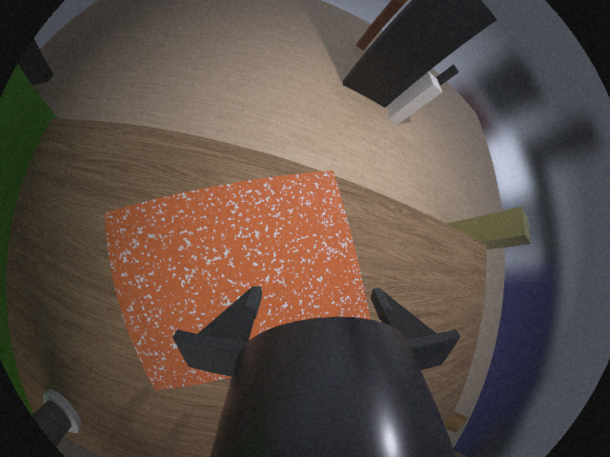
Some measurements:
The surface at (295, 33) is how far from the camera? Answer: 156.0 centimetres
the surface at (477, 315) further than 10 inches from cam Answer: yes
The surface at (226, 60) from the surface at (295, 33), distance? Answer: 100.3 centimetres
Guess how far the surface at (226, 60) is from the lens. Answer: 121.9 centimetres
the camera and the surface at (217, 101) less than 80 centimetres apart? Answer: no
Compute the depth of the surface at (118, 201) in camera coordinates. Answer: 19.0 centimetres
